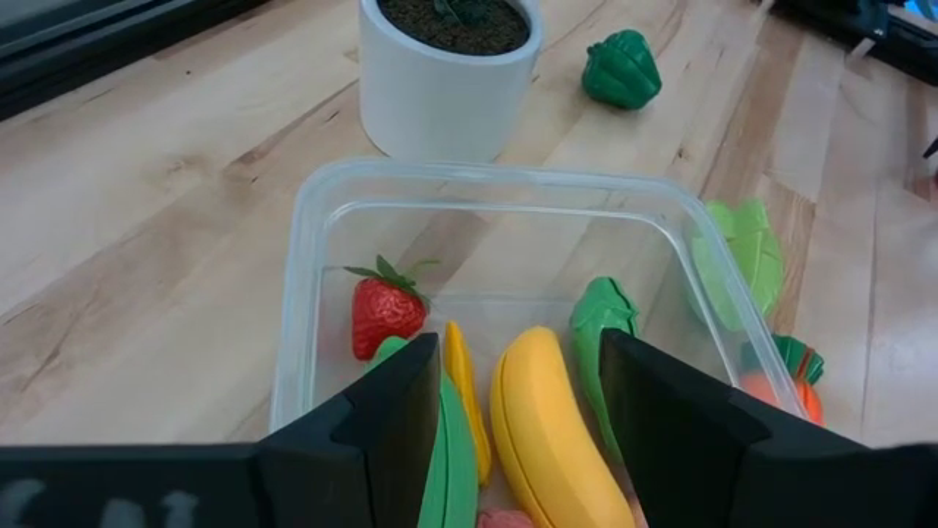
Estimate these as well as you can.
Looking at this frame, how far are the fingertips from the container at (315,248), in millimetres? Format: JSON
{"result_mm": 82}
